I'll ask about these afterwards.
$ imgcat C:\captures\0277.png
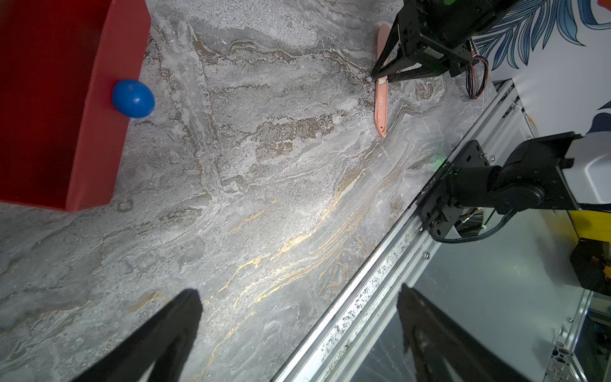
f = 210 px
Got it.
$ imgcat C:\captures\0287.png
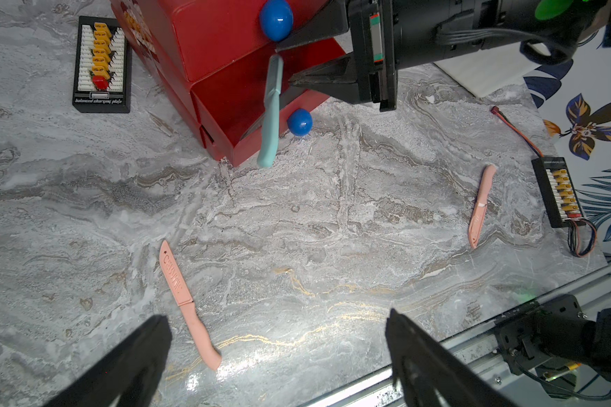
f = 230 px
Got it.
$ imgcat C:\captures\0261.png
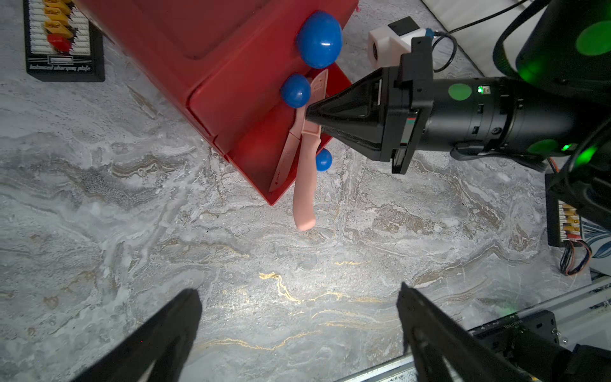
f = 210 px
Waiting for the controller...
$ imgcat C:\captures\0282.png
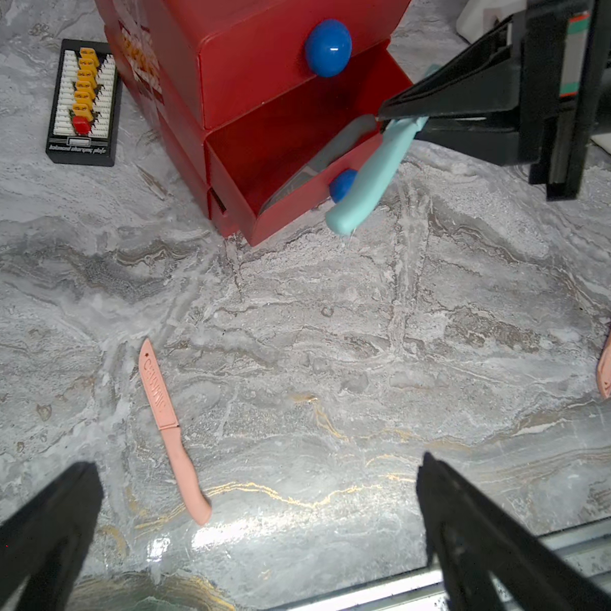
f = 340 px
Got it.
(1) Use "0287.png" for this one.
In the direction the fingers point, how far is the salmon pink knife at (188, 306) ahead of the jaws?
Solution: About 0.156 metres
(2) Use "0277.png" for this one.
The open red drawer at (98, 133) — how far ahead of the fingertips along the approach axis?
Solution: About 0.103 metres
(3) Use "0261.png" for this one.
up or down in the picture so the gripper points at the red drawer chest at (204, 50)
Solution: Up
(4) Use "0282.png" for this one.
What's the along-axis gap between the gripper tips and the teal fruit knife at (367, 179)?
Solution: About 0.135 metres
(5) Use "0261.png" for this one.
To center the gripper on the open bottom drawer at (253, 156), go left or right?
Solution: Left
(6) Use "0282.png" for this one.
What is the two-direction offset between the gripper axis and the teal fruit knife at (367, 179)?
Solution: 0.060 metres right, 0.053 metres up
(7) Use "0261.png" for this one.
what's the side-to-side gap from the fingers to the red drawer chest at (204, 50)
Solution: 0.049 metres left
